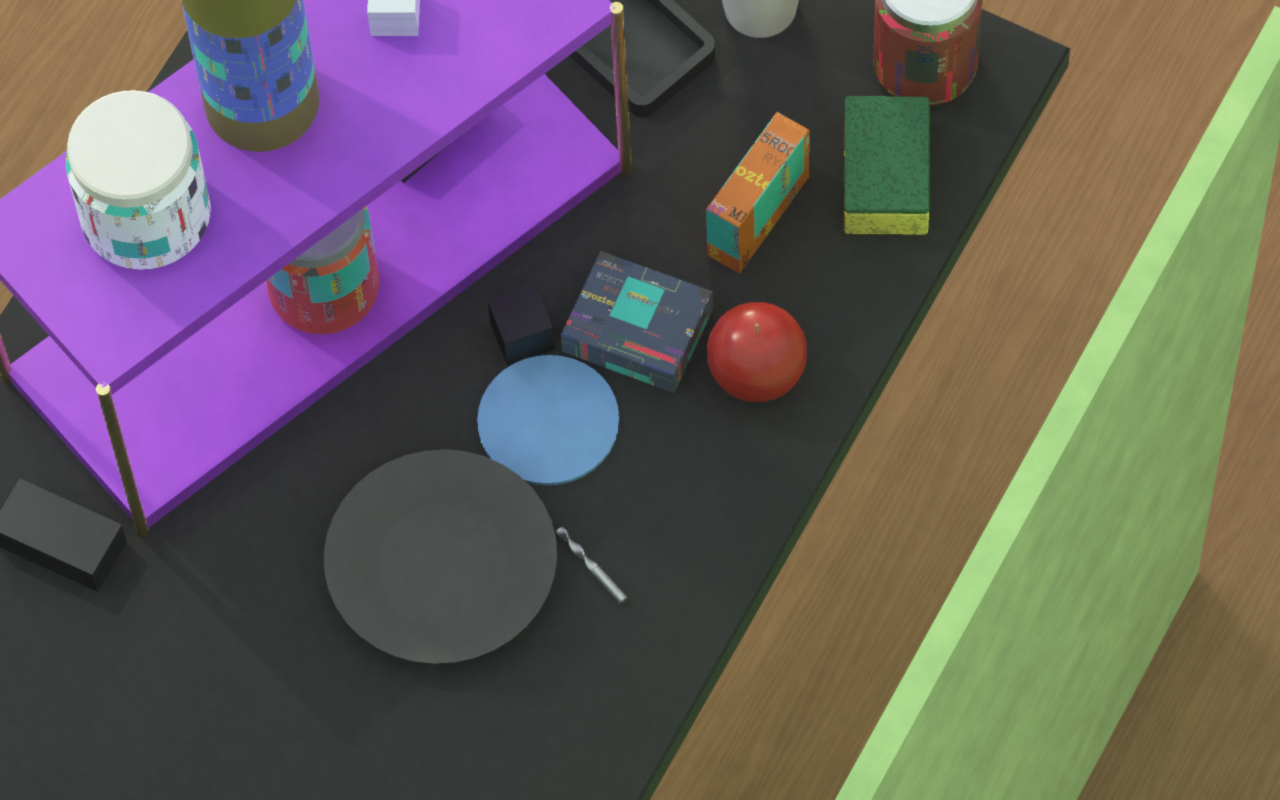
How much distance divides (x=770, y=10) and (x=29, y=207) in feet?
1.88

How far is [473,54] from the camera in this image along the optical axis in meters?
3.34

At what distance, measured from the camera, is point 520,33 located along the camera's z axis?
3348mm

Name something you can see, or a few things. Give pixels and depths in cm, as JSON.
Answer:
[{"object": "sponge", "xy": [886, 165], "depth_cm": 351.1}]

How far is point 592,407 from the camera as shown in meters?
3.47

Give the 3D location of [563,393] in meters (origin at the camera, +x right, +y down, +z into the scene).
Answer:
(-0.053, -0.004, 3.479)

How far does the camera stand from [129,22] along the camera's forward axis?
4.52 metres

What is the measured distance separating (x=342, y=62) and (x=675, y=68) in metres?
0.33

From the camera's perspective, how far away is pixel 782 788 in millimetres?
4190

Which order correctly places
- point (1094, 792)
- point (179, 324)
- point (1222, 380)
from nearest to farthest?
1. point (179, 324)
2. point (1222, 380)
3. point (1094, 792)

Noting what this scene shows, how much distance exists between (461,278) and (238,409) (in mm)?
181

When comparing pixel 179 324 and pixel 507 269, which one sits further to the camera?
pixel 507 269

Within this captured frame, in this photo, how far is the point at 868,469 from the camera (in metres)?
4.31

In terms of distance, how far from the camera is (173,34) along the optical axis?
4.51 meters

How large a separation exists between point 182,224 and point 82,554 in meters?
0.28

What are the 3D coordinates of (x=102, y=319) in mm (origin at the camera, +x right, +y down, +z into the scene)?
(-346, -52, 3264)

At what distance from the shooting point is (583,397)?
3477 mm

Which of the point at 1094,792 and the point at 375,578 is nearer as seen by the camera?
the point at 375,578
